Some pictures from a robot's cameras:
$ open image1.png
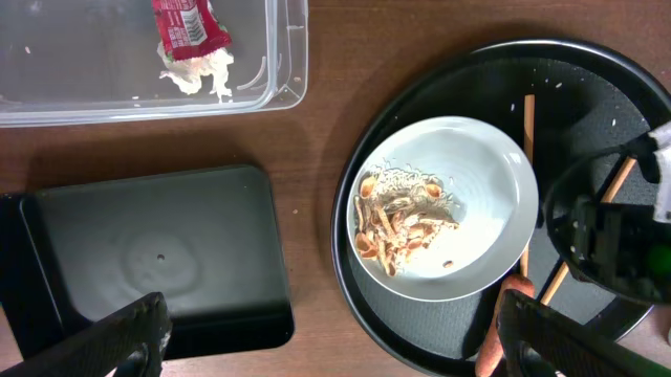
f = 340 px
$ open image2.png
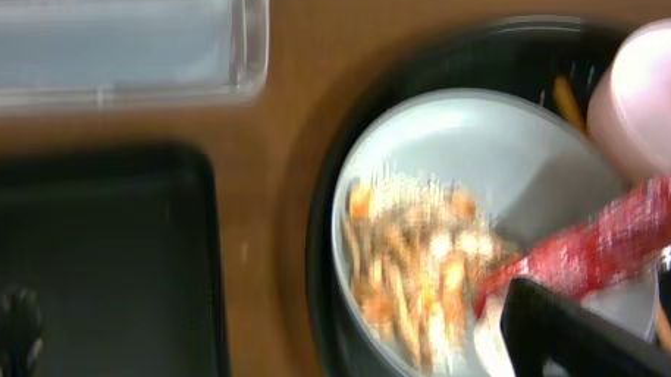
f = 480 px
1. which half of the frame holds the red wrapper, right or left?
right
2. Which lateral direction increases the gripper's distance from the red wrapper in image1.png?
right
